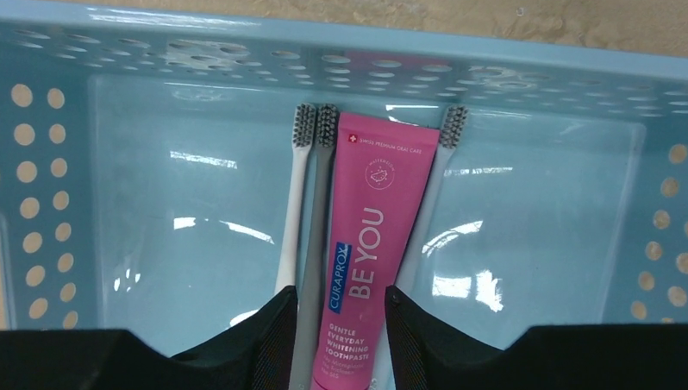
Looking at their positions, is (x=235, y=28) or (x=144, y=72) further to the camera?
(x=144, y=72)

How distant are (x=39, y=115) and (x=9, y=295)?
0.07 m

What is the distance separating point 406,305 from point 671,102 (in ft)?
0.38

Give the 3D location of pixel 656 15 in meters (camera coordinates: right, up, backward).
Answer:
(0.144, 0.083, -0.170)

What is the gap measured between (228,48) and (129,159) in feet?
0.35

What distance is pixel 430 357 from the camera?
72mm

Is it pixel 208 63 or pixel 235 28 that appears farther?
pixel 208 63

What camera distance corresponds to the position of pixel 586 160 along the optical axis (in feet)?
0.59

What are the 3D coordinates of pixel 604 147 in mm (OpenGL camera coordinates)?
(127, 23, -179)

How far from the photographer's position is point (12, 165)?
14.2 cm

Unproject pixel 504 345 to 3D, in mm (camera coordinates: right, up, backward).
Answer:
(86, -80, -197)

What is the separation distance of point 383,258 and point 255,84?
98mm

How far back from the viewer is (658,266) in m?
0.17

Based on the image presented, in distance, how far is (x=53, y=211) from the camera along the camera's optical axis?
16.4 cm

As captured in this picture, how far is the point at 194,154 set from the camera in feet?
0.60

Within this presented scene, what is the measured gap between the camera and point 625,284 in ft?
0.60

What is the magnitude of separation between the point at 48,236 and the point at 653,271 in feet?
0.89

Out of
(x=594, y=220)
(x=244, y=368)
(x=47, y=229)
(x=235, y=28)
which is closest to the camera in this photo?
(x=244, y=368)

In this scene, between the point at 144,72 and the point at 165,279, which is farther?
the point at 165,279

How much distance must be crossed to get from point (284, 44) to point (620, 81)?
0.10m

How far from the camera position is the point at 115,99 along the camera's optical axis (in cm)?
17.9

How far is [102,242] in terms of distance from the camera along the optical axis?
0.629ft

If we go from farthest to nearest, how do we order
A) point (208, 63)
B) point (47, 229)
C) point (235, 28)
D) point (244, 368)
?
point (47, 229) > point (208, 63) > point (235, 28) > point (244, 368)
